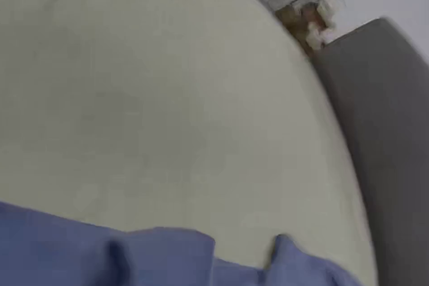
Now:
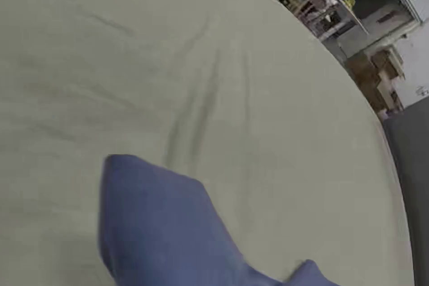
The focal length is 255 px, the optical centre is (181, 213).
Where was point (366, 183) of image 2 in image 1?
[301, 108]
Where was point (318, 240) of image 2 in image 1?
[227, 173]
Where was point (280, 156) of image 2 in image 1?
[142, 48]
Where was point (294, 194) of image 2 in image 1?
[169, 99]
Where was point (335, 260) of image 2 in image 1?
[264, 203]
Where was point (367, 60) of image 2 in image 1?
[295, 12]
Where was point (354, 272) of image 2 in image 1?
[299, 220]
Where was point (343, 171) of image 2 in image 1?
[265, 87]
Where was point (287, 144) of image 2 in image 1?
[160, 37]
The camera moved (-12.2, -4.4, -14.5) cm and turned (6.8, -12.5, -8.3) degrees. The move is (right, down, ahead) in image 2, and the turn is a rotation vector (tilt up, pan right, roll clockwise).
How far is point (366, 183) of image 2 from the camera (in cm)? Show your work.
In image 1: (301, 108)
Lens distortion: too large to triangulate
Depth ~ 60.1 cm
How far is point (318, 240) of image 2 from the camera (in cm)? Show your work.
In image 1: (227, 173)
Lens distortion: too large to triangulate
Depth ~ 37.1 cm
